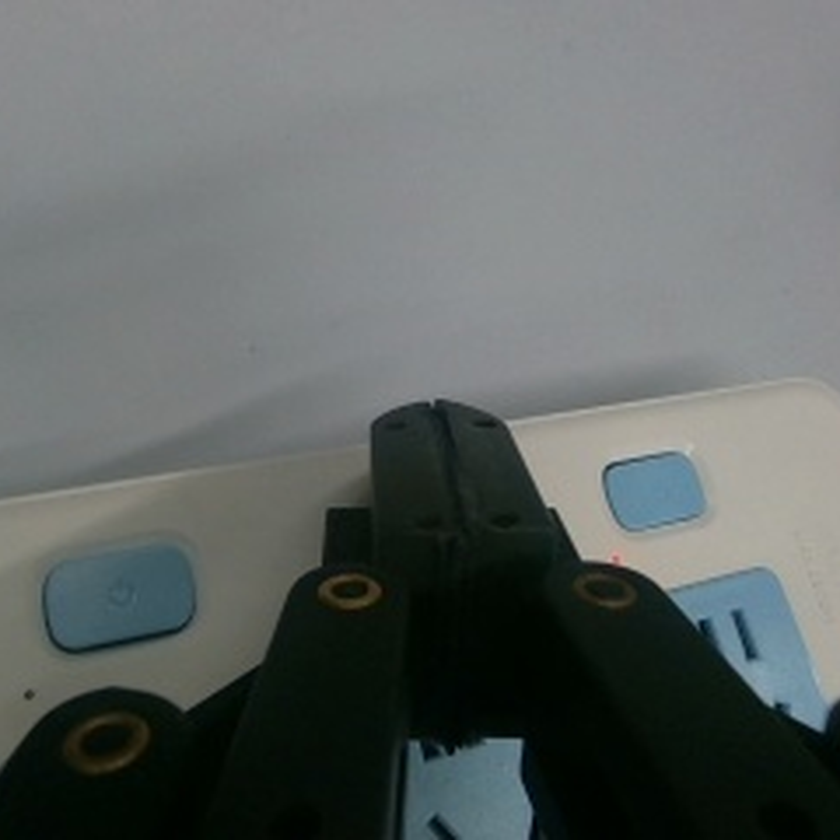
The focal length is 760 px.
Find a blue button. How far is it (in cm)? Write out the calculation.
Pixel: (656, 498)
Opposite edges: (647, 457), (660, 522)
Size in the image = √((660 − 647)² + (522 − 457)²) = 66 px
Real size ≈ 1.1 cm
Distance from the camera = focal length × real size ÷ size in the image = 760 × 1.1 ÷ 66 = 12.7 cm
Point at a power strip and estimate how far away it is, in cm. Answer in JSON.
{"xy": [701, 484], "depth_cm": 12.6}
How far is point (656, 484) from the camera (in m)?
0.123
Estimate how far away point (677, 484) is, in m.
0.124
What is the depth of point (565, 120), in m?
0.187
